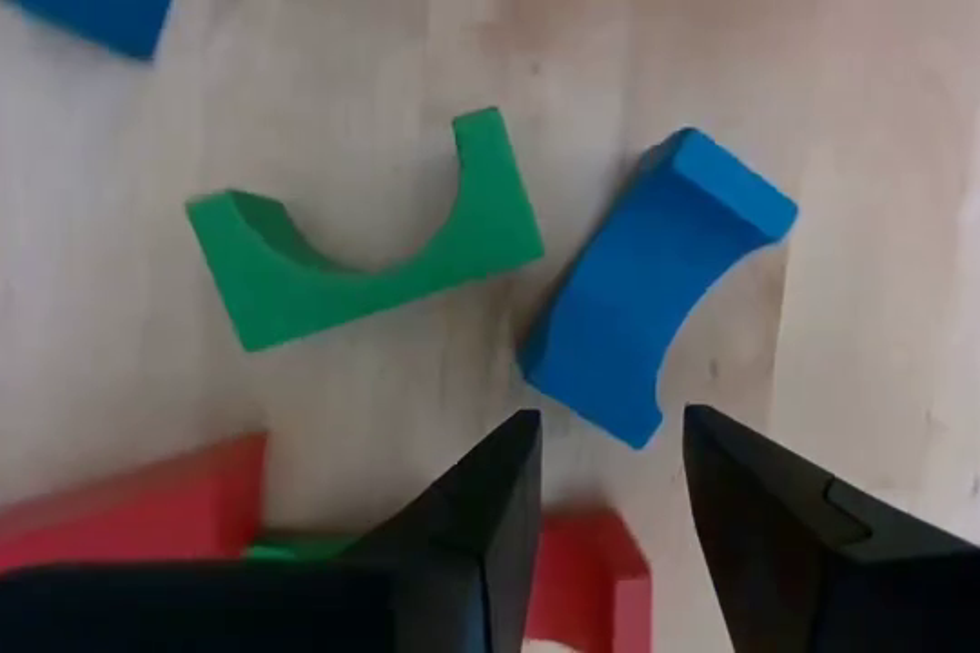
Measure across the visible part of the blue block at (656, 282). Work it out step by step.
True size ~ 6.0 cm
Opposite edges: (572, 409), (738, 160)
Size in pixels = sqrt((738 - 572)**2 + (409 - 160)**2) = 299 px
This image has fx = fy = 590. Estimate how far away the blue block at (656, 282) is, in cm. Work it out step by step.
Distance = focal length * true size / size in pixels = 590 * 6.0 / 299 = 11.8 cm
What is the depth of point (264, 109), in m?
0.129
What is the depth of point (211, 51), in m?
0.126
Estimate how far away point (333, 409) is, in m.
0.140
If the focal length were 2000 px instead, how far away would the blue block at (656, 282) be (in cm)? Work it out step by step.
Distance = focal length * true size / size in pixels = 2000 * 6.0 / 299 = 40.1 cm
